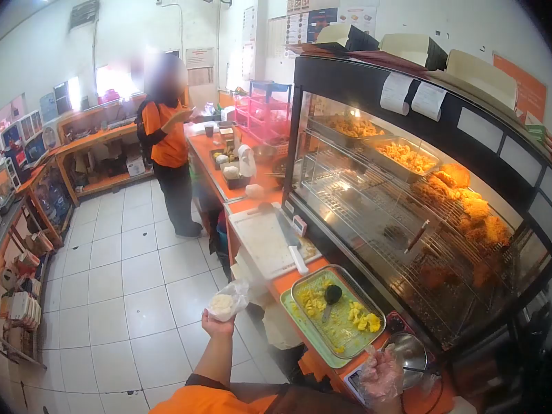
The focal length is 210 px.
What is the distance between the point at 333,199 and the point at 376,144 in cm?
28.0

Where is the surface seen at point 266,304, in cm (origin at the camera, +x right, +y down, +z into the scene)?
(-4.5, 51.0, 102.5)

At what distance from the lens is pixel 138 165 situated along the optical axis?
231.2 centimetres

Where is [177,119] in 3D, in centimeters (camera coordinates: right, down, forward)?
(-57.5, -52.2, 107.8)

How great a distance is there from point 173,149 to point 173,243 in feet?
2.77

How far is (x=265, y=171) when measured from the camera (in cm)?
116.1

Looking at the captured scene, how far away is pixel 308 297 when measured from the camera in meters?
0.62

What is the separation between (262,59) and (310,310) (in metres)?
1.91

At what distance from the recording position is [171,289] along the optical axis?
55.73 inches

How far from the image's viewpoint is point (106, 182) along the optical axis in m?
2.20

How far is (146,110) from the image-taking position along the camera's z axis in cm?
99.9

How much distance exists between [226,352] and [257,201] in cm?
67.7

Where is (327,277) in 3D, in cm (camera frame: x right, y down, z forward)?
(17.7, 23.9, 67.6)

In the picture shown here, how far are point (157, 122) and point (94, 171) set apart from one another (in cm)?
197.6

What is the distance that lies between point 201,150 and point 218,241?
0.74 m

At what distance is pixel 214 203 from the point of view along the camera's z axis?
5.600ft

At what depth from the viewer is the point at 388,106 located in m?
0.35

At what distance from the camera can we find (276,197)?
0.99m
